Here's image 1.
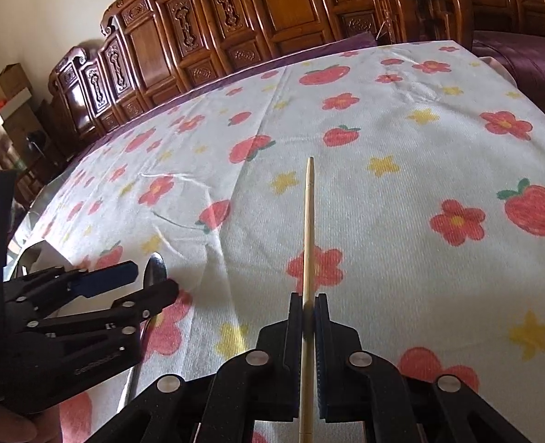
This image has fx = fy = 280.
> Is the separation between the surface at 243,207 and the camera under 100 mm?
no
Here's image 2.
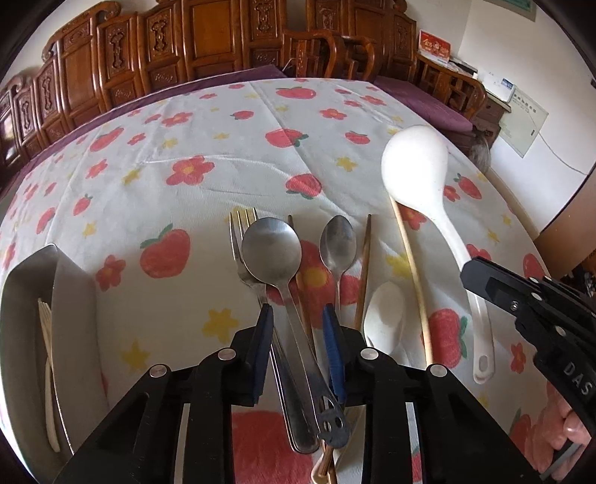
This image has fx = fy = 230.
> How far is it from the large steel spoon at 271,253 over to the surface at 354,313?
About 73 mm, straight-line.
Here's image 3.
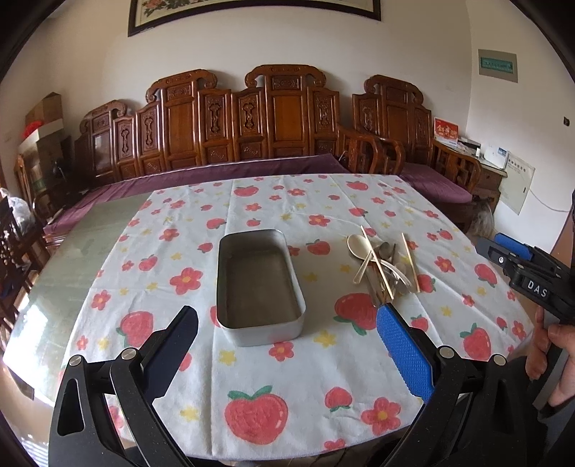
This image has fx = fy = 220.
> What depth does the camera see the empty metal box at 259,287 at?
Around 381 mm.
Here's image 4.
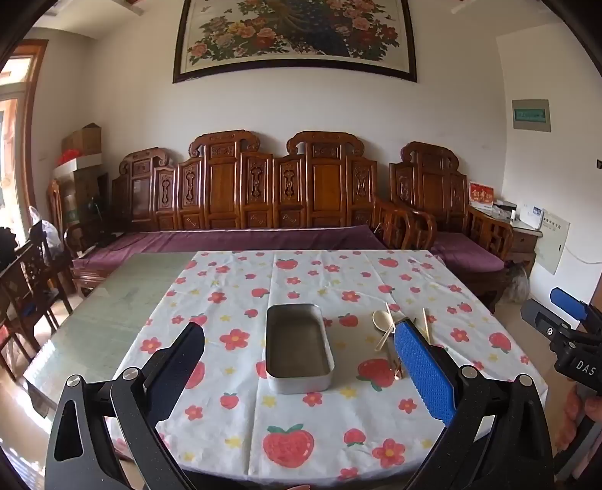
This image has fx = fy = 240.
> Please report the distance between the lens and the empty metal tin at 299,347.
The camera is 475 mm from the empty metal tin at 299,347.
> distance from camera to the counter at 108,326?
Approximately 470 mm.
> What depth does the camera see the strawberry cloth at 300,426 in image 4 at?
It's about 302 mm away.
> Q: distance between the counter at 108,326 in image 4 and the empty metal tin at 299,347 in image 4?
It's about 541 mm.
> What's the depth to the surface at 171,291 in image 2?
Around 151 mm.
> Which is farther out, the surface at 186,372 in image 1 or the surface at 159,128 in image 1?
That's the surface at 159,128 in image 1.
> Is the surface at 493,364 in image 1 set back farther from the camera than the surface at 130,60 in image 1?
no
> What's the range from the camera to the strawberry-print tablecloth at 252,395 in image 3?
I'd estimate 234 mm.
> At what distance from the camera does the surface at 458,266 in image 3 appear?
I'd say 410 mm.
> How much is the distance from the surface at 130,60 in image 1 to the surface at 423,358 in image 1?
Somewhere around 1617 mm.
